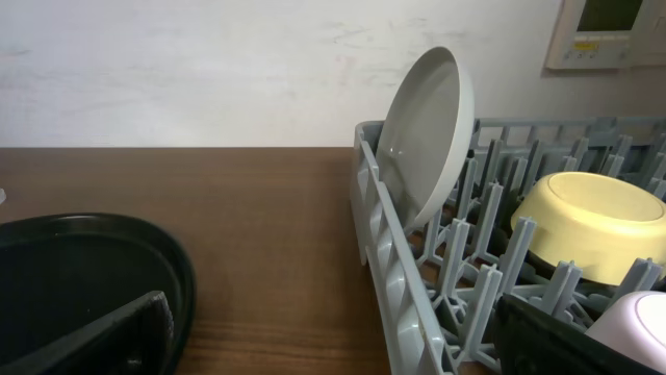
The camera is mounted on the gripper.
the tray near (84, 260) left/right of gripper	left
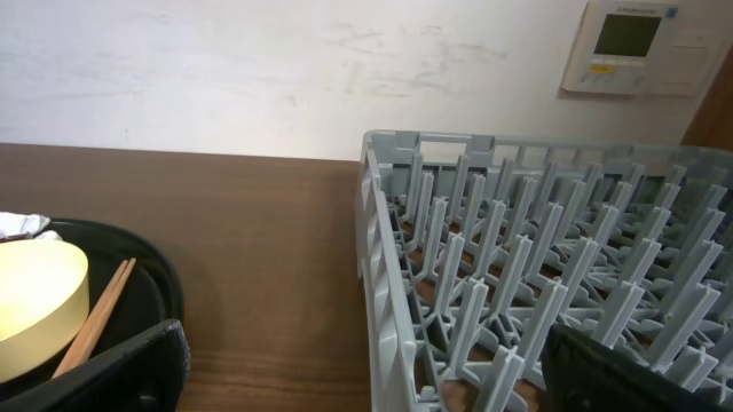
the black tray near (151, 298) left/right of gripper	left
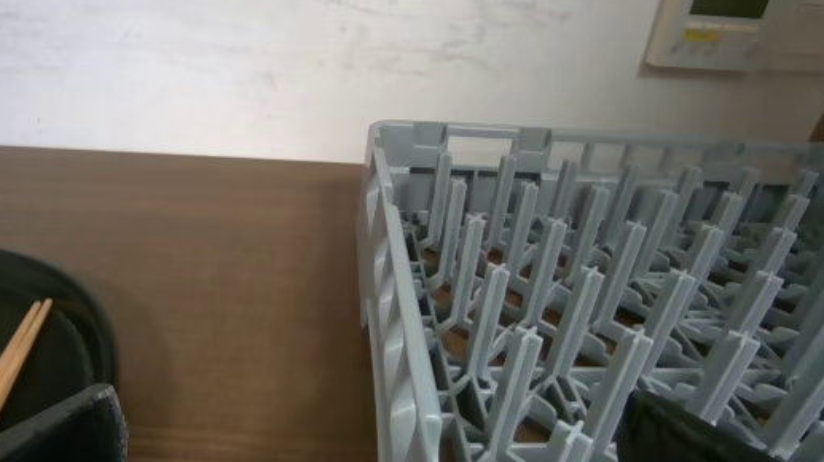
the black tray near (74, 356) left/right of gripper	left
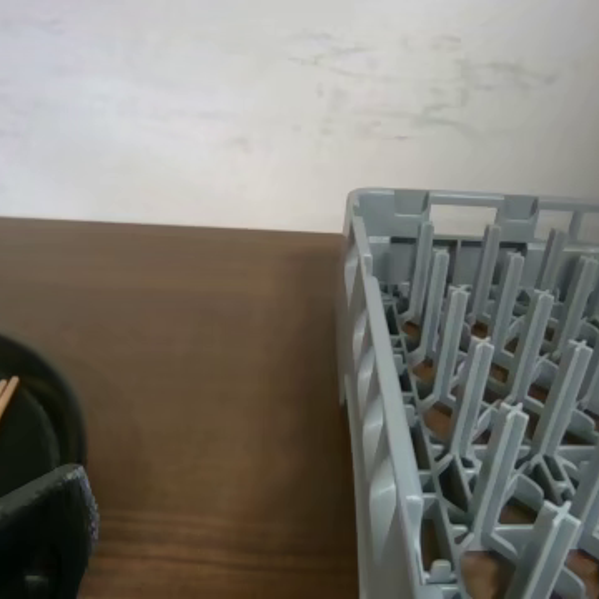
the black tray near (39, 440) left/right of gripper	left
